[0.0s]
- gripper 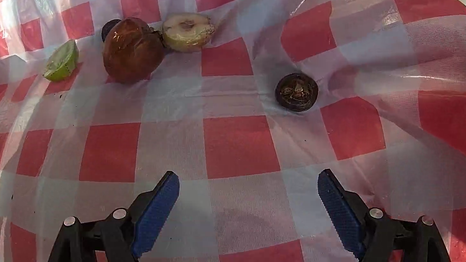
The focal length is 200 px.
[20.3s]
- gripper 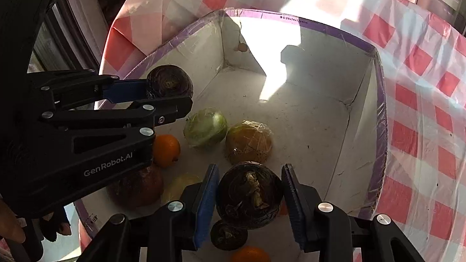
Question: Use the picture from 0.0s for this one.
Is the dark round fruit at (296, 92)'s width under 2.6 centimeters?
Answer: No

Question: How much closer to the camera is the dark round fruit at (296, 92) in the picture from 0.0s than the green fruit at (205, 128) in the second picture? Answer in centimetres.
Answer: 7.3 centimeters

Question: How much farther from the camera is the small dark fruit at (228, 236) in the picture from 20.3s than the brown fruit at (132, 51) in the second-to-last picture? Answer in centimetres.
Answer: 3.5 centimeters

